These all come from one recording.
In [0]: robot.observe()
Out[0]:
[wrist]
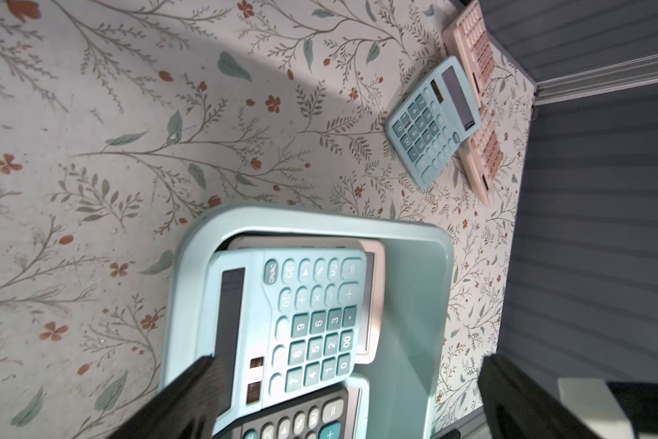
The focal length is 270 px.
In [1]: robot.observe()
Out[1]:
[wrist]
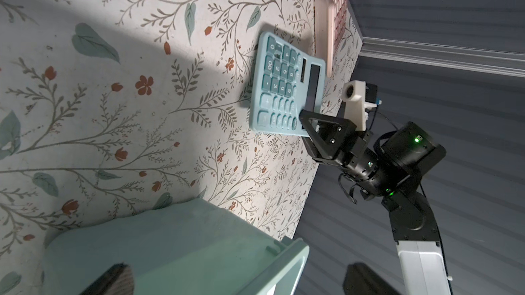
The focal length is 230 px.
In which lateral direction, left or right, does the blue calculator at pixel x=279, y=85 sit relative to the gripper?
right

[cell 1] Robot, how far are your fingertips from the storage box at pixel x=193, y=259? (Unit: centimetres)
9.1 cm

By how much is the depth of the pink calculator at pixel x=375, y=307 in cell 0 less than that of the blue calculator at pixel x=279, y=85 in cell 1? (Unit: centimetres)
5.0 cm

